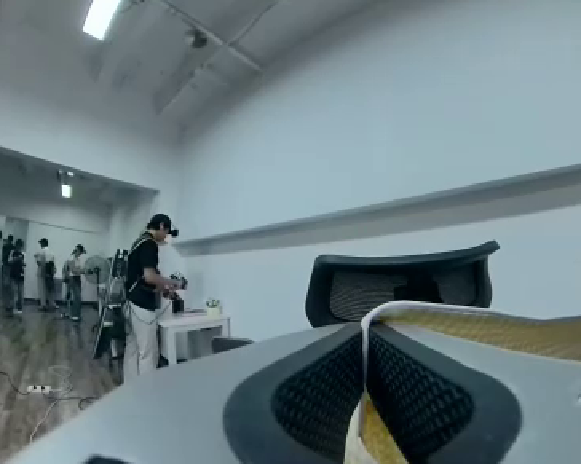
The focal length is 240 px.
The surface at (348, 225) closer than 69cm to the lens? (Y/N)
N
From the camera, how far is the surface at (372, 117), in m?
1.242m
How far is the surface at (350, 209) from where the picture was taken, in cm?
132.8cm
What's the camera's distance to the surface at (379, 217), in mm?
1287mm
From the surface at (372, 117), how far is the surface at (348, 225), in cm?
67.5cm
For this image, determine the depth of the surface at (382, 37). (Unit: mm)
1206mm
